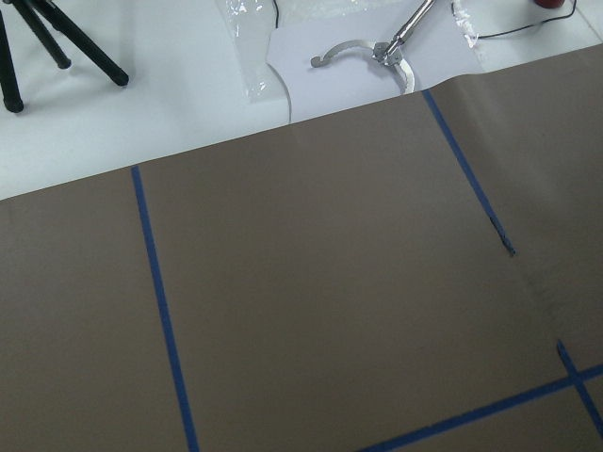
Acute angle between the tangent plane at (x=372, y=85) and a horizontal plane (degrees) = 1 degree
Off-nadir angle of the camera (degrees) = 22 degrees
